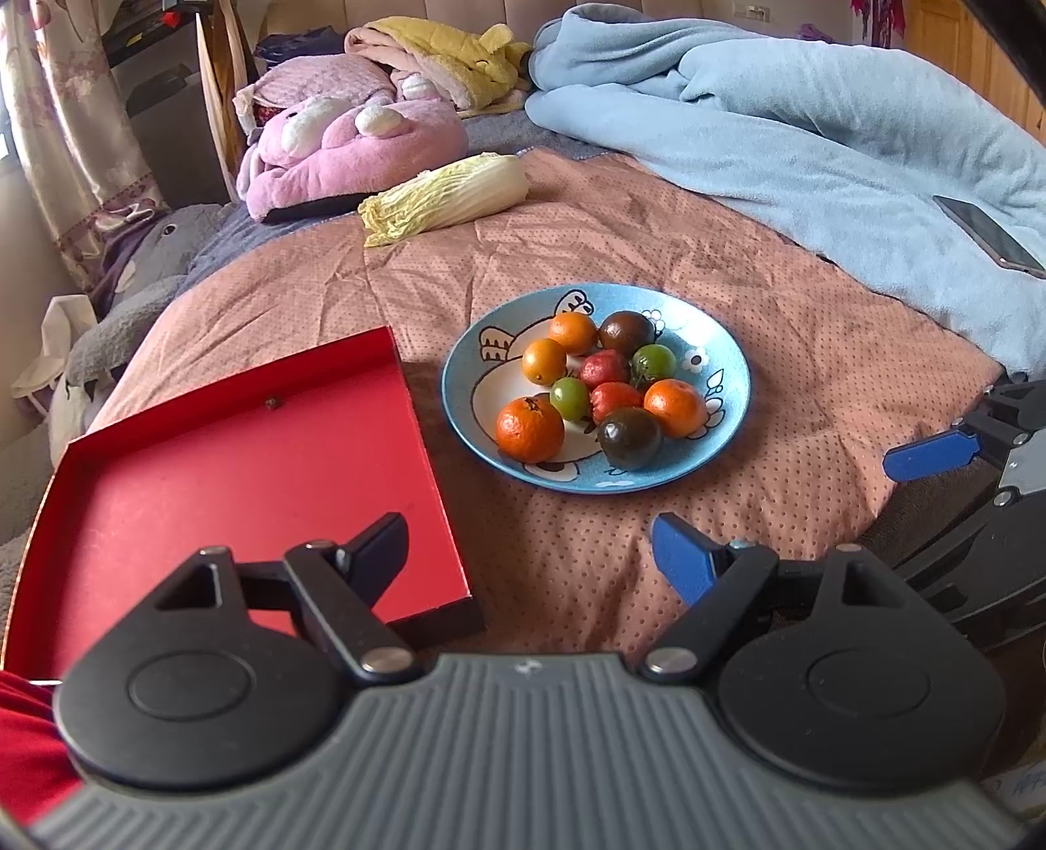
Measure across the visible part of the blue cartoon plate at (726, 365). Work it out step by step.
True size: about 19.7 cm
Edges: (440, 389), (751, 389)
Size in pixels = 751 - 440 = 311 px
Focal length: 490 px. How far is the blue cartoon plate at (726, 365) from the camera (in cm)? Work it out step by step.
Depth = focal length * true size / size in pixels = 490 * 19.7 / 311 = 31.0 cm
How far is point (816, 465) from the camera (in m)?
0.25
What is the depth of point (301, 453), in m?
0.30
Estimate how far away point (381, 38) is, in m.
1.04
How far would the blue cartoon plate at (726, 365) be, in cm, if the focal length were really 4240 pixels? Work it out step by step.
Depth = focal length * true size / size in pixels = 4240 * 19.7 / 311 = 268.6 cm
